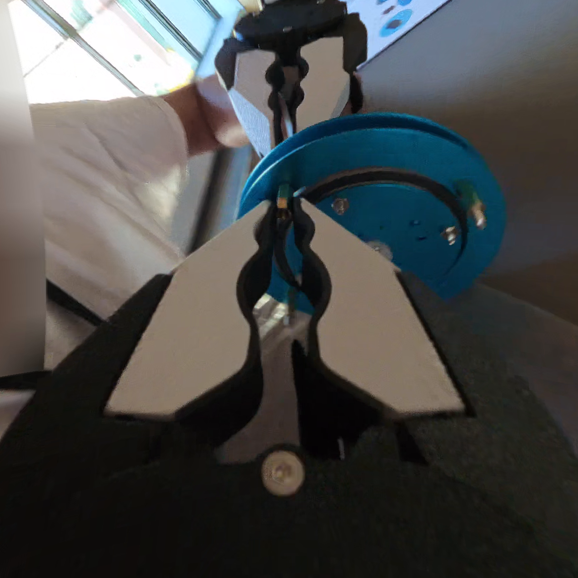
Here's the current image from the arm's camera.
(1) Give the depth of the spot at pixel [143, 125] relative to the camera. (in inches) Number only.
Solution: 15.7
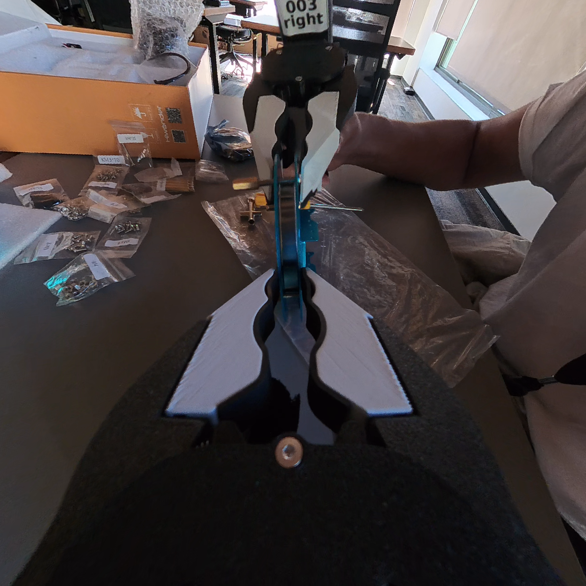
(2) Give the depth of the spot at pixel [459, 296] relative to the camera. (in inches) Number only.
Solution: 10.2
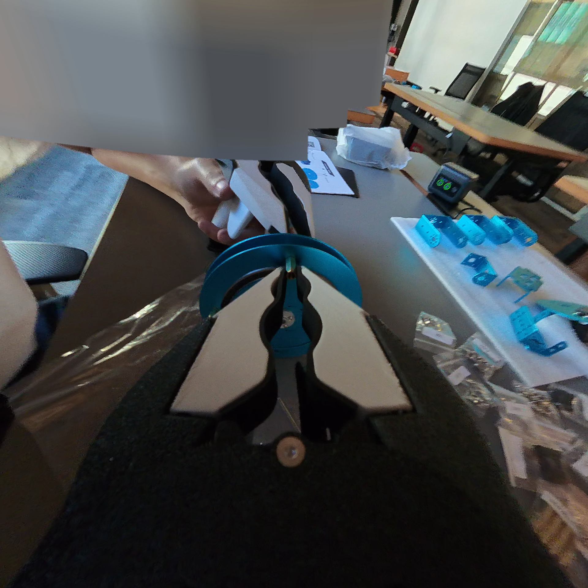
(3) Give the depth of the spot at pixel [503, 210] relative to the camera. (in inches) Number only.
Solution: 106.4
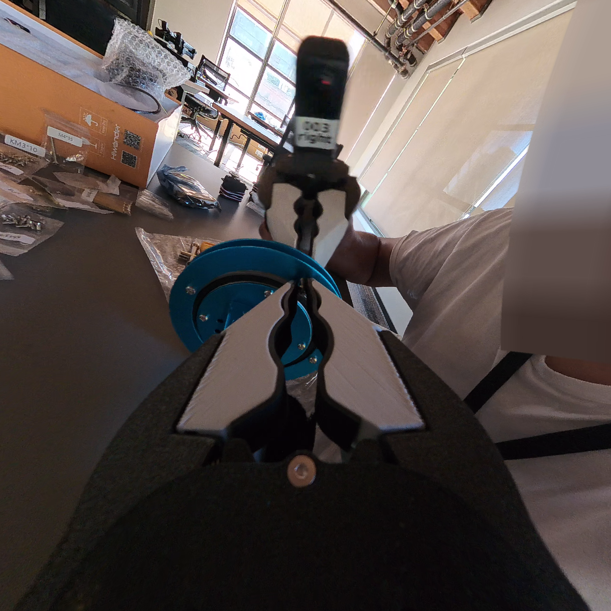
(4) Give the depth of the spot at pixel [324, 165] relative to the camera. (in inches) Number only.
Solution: 9.6
